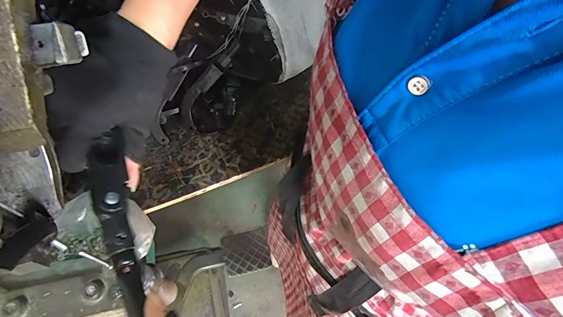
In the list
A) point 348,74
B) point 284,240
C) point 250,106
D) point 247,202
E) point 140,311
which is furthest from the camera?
point 247,202

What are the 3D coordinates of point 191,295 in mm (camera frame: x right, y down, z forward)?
(-288, 442, 1079)

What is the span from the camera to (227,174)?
58.5 cm

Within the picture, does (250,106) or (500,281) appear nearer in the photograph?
(500,281)

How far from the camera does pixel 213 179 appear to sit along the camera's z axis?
22.83 inches

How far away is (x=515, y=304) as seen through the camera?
0.496 feet

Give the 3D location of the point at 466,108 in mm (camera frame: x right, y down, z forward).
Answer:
(88, -24, 159)

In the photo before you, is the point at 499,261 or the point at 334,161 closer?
the point at 499,261

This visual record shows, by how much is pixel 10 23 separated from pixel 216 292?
1.10 meters

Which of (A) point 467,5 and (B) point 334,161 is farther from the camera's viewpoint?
(B) point 334,161

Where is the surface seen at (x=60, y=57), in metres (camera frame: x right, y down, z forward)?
(-0.114, -0.052, 0.173)

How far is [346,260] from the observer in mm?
349

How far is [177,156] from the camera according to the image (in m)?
0.60

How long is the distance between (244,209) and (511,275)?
1.20m

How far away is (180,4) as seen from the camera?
290 millimetres

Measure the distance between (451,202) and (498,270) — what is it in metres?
0.04

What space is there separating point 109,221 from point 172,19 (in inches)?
6.76

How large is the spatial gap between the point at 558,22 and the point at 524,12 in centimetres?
1.2

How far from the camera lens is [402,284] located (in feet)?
0.64

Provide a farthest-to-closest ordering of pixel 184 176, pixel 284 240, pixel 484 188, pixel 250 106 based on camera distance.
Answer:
1. pixel 284 240
2. pixel 250 106
3. pixel 184 176
4. pixel 484 188

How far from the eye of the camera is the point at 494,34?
140 mm

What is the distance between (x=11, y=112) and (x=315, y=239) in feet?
0.98

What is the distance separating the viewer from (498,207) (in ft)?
0.48
